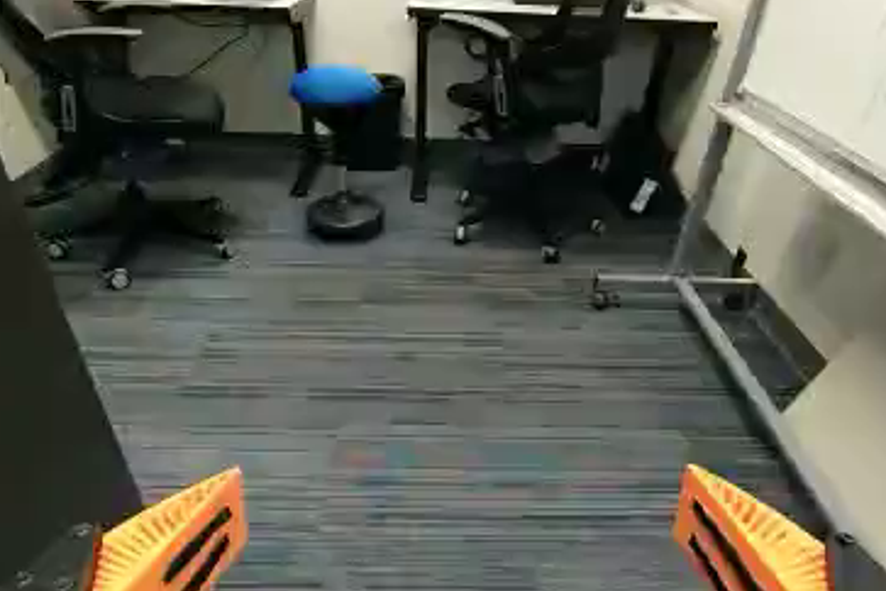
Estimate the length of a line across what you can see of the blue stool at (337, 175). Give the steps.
Physical size ≈ 60.3 cm
Opposite edges: (336, 66), (339, 237)
Apparent size = √((339 − 336)² + (237 − 66)²) = 171 px
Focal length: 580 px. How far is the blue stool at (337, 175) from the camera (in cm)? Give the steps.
Depth = focal length × physical size / apparent size = 580 × 60.3 / 171 = 204.5 cm
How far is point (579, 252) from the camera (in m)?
2.337
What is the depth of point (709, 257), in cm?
227.3
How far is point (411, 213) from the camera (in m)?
2.578
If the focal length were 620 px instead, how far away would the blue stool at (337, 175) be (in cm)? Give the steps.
Depth = focal length × physical size / apparent size = 620 × 60.3 / 171 = 218.6 cm
